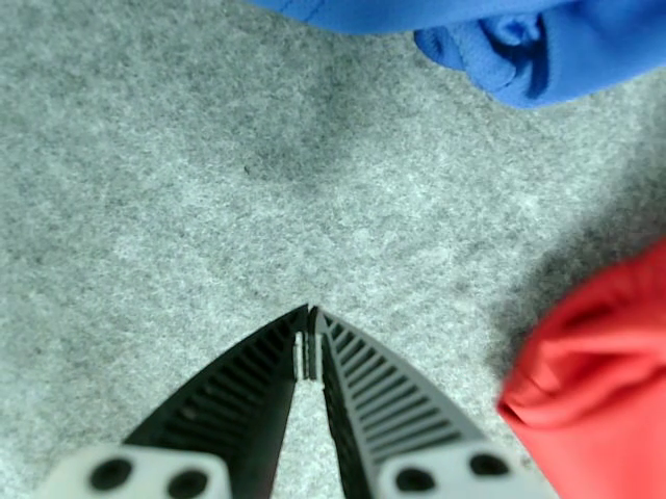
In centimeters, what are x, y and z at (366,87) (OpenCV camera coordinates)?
(1.2, -4.6, 14.0)

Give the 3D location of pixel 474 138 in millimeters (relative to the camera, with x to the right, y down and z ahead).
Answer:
(45, -32, 146)

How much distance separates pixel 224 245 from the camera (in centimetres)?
15.2

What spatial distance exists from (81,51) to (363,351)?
0.372 feet

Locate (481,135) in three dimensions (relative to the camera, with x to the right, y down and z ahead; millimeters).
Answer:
(48, -33, 145)

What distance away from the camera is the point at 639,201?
0.155m

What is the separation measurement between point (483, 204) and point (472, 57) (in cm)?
4.9

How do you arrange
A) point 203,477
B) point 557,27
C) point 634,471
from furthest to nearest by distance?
point 634,471 > point 557,27 > point 203,477

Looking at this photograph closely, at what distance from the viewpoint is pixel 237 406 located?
0.298 feet

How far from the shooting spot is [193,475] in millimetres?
71

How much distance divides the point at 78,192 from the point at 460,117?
0.388 ft

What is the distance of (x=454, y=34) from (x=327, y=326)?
81 millimetres

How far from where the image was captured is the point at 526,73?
0.123 m

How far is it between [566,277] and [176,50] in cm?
14.3

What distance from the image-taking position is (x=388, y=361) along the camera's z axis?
0.102 m

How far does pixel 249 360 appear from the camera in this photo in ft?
0.339

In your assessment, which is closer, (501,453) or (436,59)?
(501,453)

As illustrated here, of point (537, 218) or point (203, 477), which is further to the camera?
point (537, 218)

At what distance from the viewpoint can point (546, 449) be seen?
0.539 ft

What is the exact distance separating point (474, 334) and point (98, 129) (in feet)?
0.454

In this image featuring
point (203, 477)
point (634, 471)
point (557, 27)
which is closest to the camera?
point (203, 477)

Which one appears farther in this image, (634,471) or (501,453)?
(634,471)

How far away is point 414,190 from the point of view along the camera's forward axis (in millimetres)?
150
